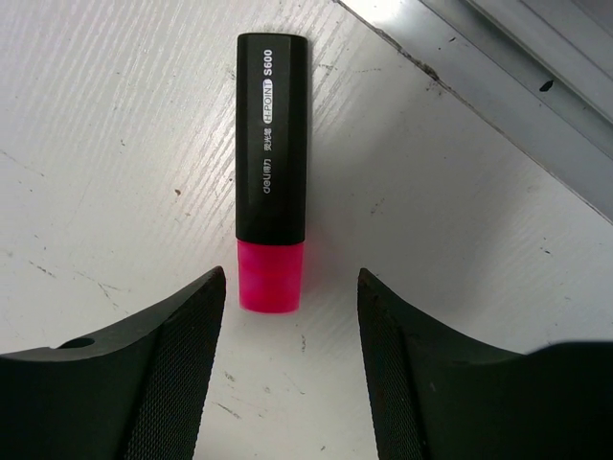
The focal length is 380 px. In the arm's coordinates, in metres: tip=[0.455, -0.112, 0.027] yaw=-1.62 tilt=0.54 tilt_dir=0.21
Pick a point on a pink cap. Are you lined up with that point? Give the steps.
Pink cap: pixel (270, 277)
Where the gripper would land: (292, 274)
Error right in the image ≈ -0.009 m
Error up in the image ≈ 0.000 m
Image right, in the arm's axes = (cos(yaw), sin(yaw)) = (cos(-1.62), sin(-1.62)) = (-0.049, -0.999)
Image up, in the arm's axes = (-sin(yaw), cos(yaw)) = (0.999, -0.049)
Move = error right * image right + error up * image up = -0.009 * (-0.049, -0.999) + 0.000 * (0.999, -0.049) = (0.000, 0.009) m
Goal = tip + move = (0.455, -0.112) + (0.000, 0.009) = (0.455, -0.103) m
Distance to move = sqrt(0.000^2 + 0.009^2) = 0.009 m
Lined up (within 0.02 m)? 0.009 < 0.02, so yes
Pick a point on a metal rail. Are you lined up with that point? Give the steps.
Metal rail: pixel (517, 78)
Where the gripper would land: (292, 274)
Error right in the image ≈ 0.079 m
Error up in the image ≈ 0.075 m
Image right, in the arm's axes = (cos(yaw), sin(yaw)) = (cos(-1.62), sin(-1.62)) = (-0.049, -0.999)
Image up, in the arm's axes = (-sin(yaw), cos(yaw)) = (0.999, -0.049)
Move = error right * image right + error up * image up = 0.079 * (-0.049, -0.999) + 0.075 * (0.999, -0.049) = (0.071, -0.083) m
Goal = tip + move = (0.455, -0.112) + (0.071, -0.083) = (0.526, -0.195) m
Distance to move = sqrt(0.071^2 + (-0.083)^2) = 0.109 m
Lined up (within 0.02 m)? 0.109 >= 0.02, so no
